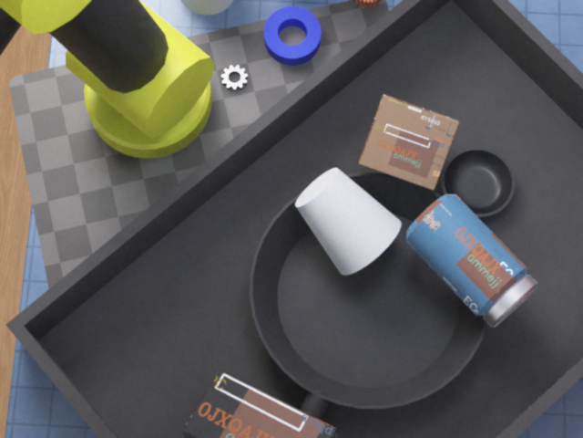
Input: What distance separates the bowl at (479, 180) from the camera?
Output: 1.31 meters.
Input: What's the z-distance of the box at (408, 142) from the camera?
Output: 1.24 meters.
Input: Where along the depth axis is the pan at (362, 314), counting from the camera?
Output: 1.27 meters.
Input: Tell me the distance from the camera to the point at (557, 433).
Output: 1.24 meters.
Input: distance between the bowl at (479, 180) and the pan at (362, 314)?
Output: 0.19 meters.
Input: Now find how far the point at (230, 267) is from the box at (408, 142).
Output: 0.22 meters.
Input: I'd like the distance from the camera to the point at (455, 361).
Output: 1.23 meters.
